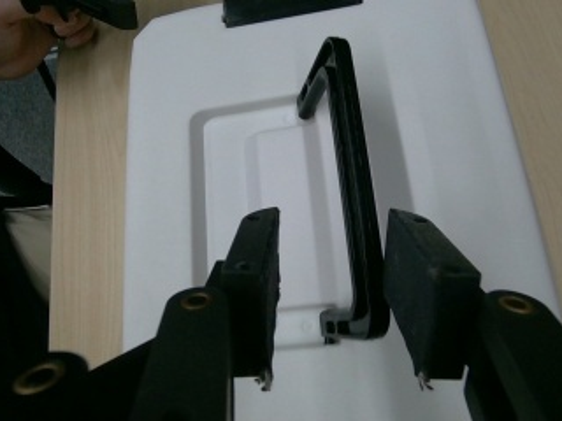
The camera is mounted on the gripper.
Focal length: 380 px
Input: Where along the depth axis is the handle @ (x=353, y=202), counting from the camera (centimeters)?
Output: 11.2 centimeters
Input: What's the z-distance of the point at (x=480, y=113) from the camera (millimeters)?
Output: 157 millimeters
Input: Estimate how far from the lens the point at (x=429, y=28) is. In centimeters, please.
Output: 17.2 centimeters
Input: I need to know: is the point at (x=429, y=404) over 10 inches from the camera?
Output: No
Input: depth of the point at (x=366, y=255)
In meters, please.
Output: 0.097 meters
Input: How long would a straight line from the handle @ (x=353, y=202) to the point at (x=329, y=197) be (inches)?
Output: 2.1 inches
